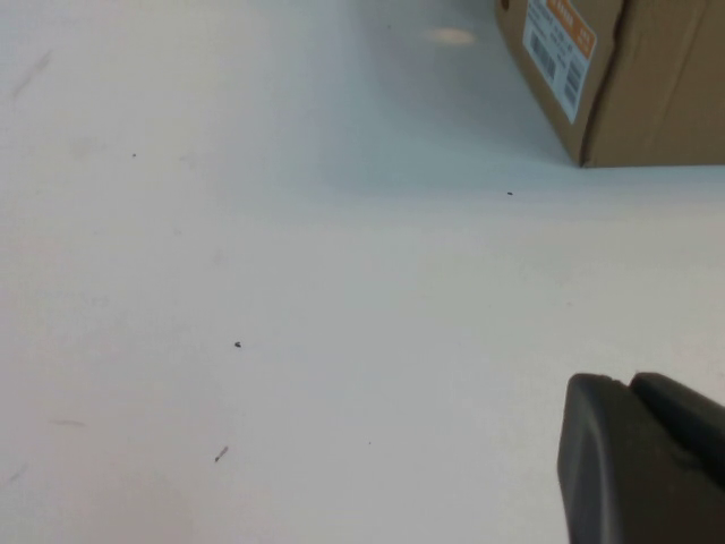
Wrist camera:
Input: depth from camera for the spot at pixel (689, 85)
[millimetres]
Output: 342 mm
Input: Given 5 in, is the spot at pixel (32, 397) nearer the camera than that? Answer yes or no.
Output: no
